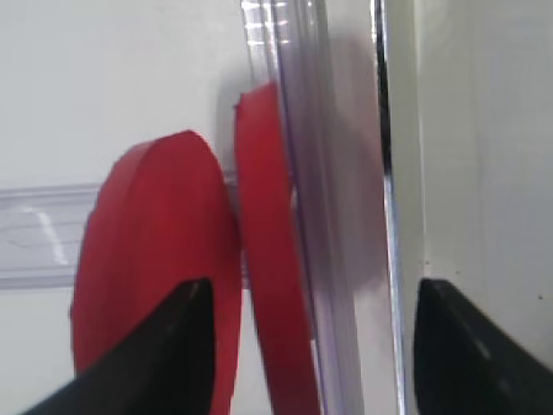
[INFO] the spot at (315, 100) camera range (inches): 6.6
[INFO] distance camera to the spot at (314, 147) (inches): 6.8
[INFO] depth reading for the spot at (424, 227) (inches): 7.0
